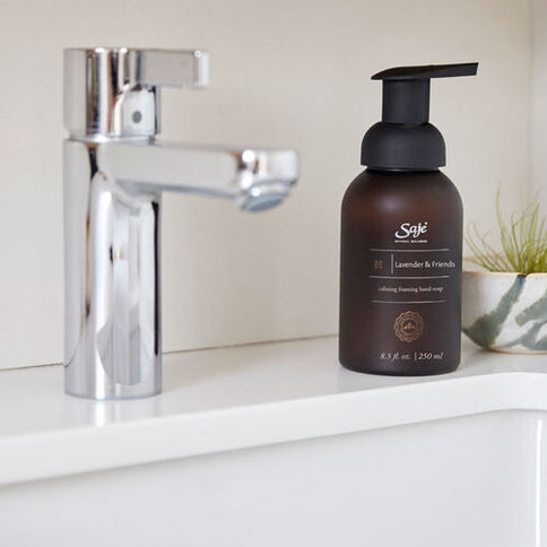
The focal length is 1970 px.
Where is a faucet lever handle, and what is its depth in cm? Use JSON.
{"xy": [124, 87], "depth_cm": 97.1}
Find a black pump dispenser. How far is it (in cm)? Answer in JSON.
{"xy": [408, 120], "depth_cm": 105.4}
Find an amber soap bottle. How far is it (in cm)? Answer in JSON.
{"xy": [402, 239], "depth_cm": 104.5}
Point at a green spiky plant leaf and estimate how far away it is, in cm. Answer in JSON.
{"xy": [537, 243], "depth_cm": 119.7}
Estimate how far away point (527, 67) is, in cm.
126.4
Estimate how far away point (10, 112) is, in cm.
106.3
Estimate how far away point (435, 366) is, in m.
1.056
